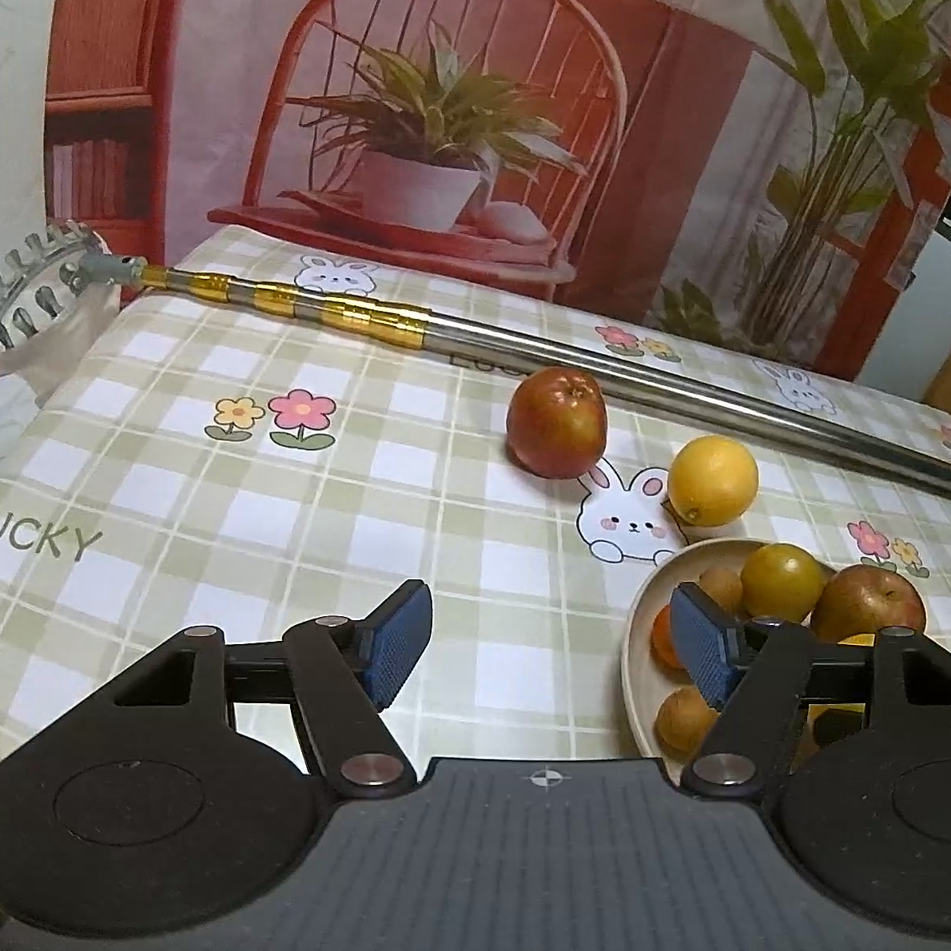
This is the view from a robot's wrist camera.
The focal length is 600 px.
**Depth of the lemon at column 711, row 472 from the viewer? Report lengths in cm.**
33.8

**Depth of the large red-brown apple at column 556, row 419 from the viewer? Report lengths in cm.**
33.2

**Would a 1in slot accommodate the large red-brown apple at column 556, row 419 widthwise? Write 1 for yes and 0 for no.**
0

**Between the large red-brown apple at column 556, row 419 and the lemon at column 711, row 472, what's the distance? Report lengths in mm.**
95

